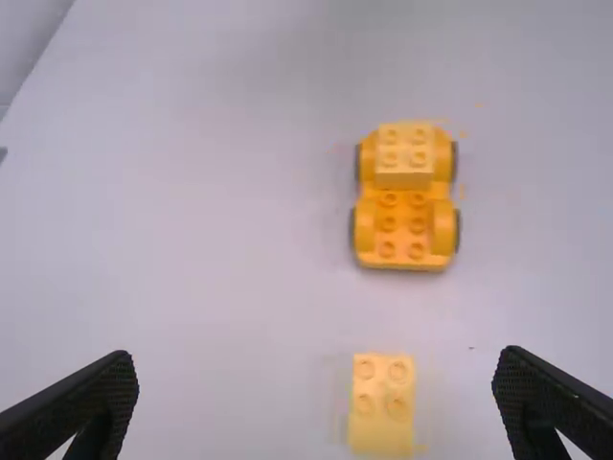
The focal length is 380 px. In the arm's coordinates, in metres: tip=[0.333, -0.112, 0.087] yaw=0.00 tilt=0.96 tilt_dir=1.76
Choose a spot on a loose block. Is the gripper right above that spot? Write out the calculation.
Loose block: pixel (381, 403)
Spot straight below the gripper: (372, 396)
Error right in the image ~ 0.004 m
Error up in the image ~ -0.003 m
Image right, in the arm's axes = (cos(yaw), sin(yaw)) = (cos(0.00), sin(0.00)) = (1.000, 0.000)
Image up, in the arm's axes = (-sin(yaw), cos(yaw)) = (0.000, 1.000)
Move = error right * image right + error up * image up = 0.004 * (1.000, 0.000) + (-0.003) * (0.000, 1.000) = (0.004, -0.003) m
Target = tip + move = (0.333, -0.112) + (0.004, -0.003) = (0.337, -0.115) m
Distance to move = sqrt(0.004**2 + (-0.003)**2) = 0.005 m
Lined up (within 0.02 m)? 0.005 < 0.02, so yes
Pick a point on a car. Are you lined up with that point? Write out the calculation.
Car: pixel (405, 205)
Spot straight below the gripper: (372, 396)
Error right in the image ~ 0.028 m
Error up in the image ~ 0.105 m
Image right, in the arm's axes = (cos(yaw), sin(yaw)) = (cos(0.00), sin(0.00)) = (1.000, 0.000)
Image up, in the arm's axes = (-sin(yaw), cos(yaw)) = (0.000, 1.000)
Move = error right * image right + error up * image up = 0.028 * (1.000, 0.000) + 0.105 * (0.000, 1.000) = (0.028, 0.105) m
Target = tip + move = (0.333, -0.112) + (0.028, 0.105) = (0.361, -0.007) m
Distance to move = sqrt(0.028**2 + 0.105**2) = 0.109 m
Lined up (within 0.02 m)? 0.109 >= 0.02, so no
